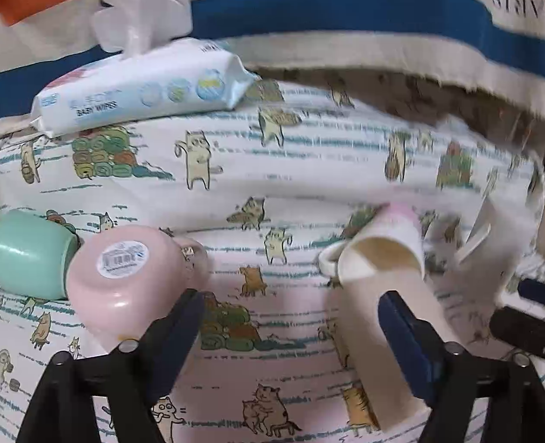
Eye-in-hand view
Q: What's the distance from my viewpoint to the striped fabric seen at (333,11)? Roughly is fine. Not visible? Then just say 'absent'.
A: about 8 inches
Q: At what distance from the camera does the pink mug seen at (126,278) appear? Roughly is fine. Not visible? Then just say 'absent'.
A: about 5 inches
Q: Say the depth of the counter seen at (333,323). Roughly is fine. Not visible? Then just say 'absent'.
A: absent
